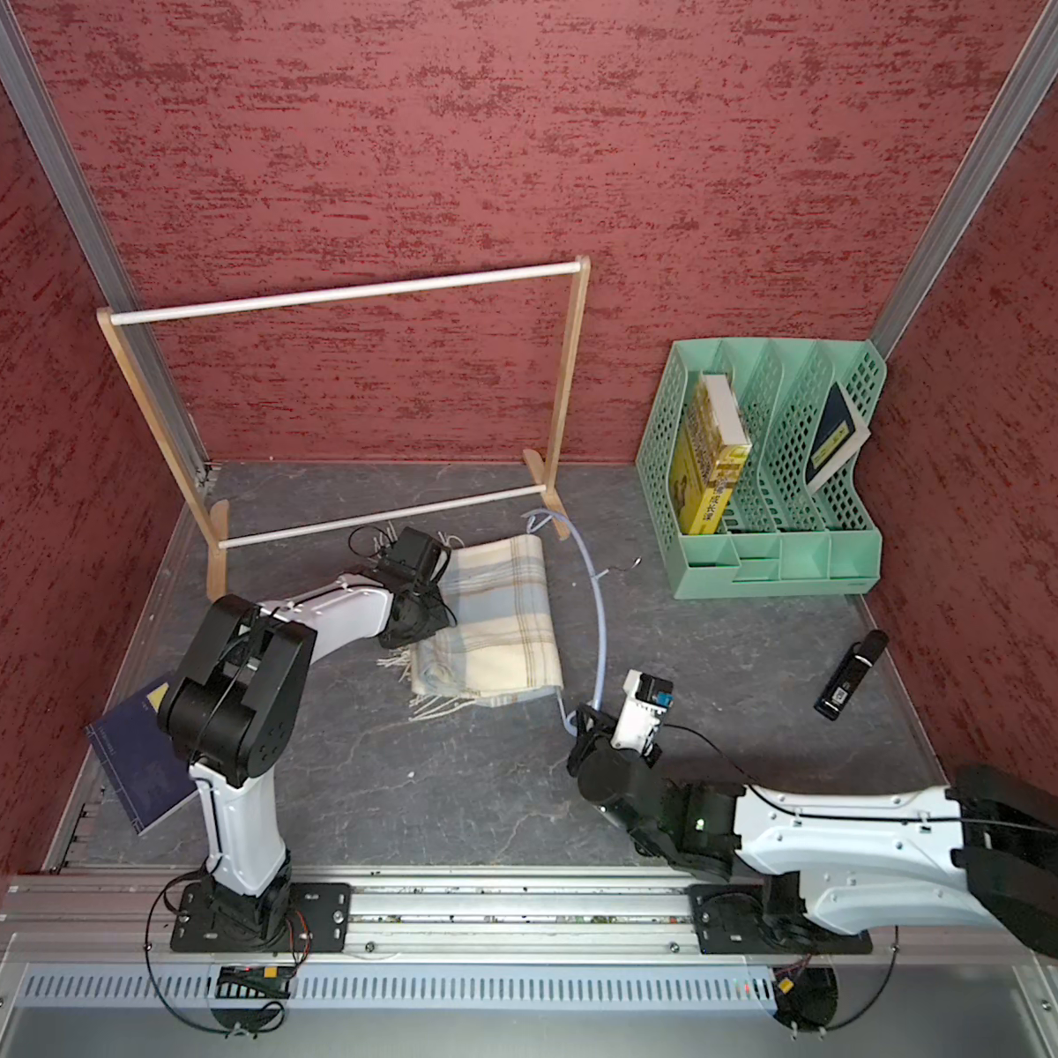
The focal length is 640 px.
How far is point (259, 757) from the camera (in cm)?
50.9
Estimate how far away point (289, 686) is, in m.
0.52
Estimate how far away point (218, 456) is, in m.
1.26
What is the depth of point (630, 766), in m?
0.62
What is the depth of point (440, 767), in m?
0.87
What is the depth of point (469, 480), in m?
1.22
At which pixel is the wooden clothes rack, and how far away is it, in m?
(221, 545), 1.087 m
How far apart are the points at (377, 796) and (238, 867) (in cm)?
25.9
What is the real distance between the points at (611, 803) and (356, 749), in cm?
40.7
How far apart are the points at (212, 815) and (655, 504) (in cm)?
84.6
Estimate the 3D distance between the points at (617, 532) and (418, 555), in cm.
46.6
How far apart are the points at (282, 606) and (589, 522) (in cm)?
69.2
